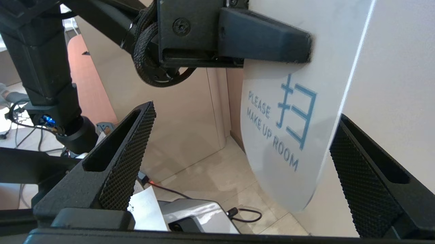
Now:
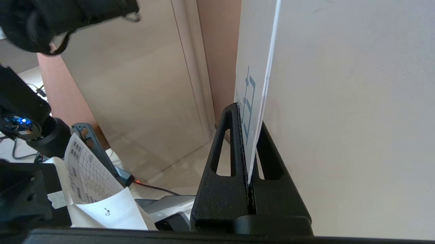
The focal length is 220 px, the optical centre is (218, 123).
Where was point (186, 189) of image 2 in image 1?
[197, 193]
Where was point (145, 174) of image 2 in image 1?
[160, 175]
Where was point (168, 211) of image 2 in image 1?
[179, 214]
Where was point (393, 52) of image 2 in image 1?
[419, 71]
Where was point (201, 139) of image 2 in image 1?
[216, 145]
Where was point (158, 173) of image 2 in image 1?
[172, 176]
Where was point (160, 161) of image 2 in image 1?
[175, 163]
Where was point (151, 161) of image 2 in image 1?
[166, 163]
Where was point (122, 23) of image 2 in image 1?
hidden
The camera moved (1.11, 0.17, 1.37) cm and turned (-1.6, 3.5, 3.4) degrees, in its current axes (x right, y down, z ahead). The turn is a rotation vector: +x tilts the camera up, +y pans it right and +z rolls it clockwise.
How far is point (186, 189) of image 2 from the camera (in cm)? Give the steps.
In image 1: (197, 193)
Lens distortion: small
With the camera's turn undone = (197, 193) rotated by (1.6, -3.5, -3.4) degrees = (188, 188)
Shift in x = 188 − 186 = 2 px, too small to triangulate
Depth by eye ≈ 104.4 cm
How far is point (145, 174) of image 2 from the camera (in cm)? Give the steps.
In image 1: (160, 175)
Lens distortion: small
With the camera's turn undone = (160, 175) rotated by (1.6, -3.5, -3.4) degrees = (149, 173)
Shift in x = 149 − 145 = 4 px, too small to triangulate
Depth by eye ≈ 107.0 cm
